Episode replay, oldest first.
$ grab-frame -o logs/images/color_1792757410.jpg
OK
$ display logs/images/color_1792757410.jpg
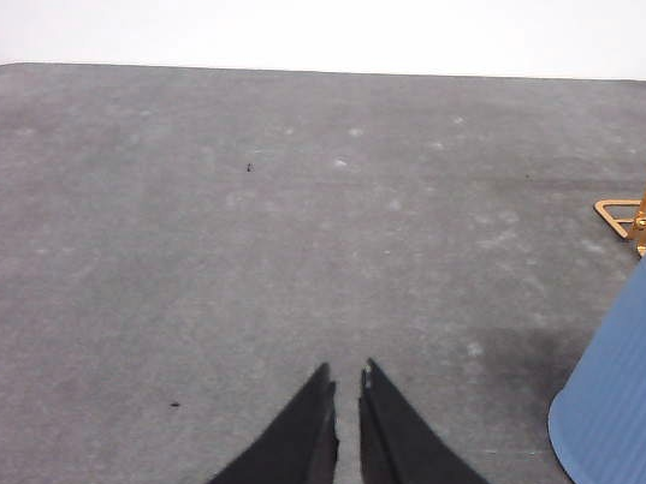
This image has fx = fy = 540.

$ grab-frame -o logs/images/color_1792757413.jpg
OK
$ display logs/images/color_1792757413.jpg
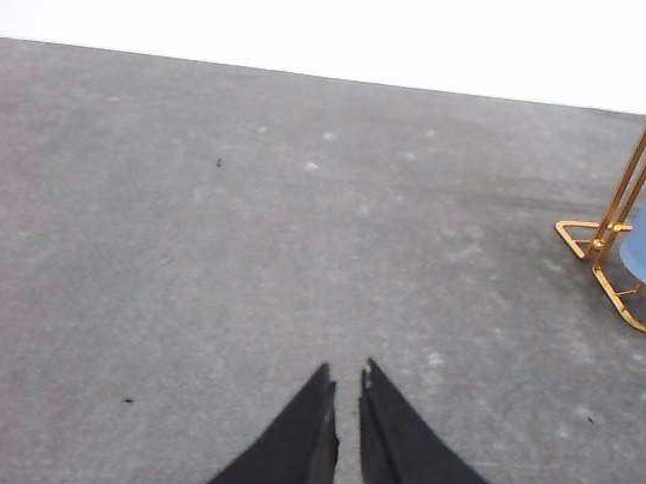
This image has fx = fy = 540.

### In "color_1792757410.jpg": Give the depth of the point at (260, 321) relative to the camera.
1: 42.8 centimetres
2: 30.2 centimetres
2

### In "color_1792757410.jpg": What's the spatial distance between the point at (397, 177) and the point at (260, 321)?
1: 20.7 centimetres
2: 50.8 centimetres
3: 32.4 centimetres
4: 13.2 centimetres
1

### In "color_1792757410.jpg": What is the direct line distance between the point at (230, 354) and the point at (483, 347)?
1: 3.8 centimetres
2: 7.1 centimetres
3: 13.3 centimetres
3

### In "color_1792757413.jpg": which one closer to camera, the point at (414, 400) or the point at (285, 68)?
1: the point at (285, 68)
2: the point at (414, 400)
2

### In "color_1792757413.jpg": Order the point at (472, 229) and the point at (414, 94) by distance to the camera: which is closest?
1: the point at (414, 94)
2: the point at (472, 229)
2

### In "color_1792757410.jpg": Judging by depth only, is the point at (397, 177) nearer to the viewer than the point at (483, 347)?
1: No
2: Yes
1

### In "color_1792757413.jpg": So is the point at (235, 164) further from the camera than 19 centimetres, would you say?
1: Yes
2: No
1

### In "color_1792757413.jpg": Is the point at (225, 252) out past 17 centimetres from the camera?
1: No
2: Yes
2

